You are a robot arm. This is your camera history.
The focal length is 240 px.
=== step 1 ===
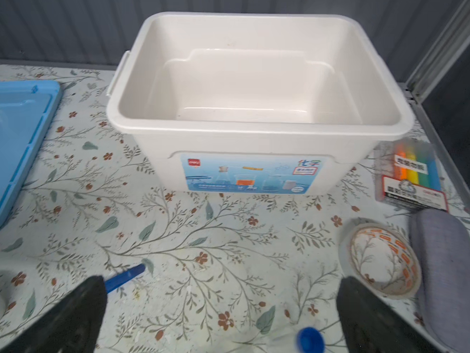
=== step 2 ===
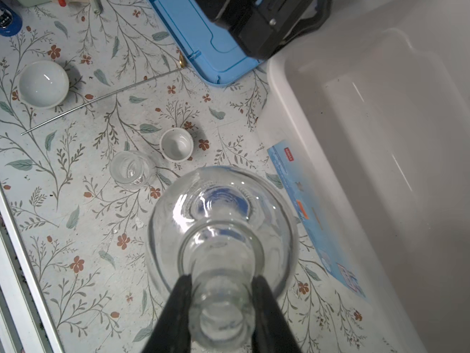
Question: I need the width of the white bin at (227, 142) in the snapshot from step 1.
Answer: 0.325 m

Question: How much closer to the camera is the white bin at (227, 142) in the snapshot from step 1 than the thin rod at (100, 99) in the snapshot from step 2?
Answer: 0.087 m

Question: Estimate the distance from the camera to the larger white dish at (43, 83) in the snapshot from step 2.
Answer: 0.332 m

